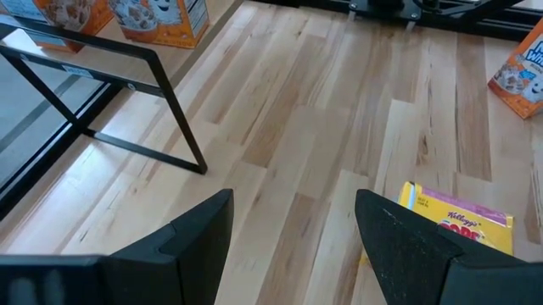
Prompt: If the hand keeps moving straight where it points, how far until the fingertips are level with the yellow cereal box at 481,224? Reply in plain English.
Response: Around 58 mm to go.

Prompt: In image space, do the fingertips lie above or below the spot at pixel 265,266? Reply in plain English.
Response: In the picture, the fingertips are above the spot at pixel 265,266.

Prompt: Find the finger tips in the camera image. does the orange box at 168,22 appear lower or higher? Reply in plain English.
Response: The orange box at 168,22 is higher in the camera image.

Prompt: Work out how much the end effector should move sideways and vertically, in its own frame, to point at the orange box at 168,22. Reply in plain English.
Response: Move the gripper 102 mm left and 83 mm up.

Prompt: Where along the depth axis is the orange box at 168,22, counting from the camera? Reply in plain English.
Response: Estimated at 237 mm.

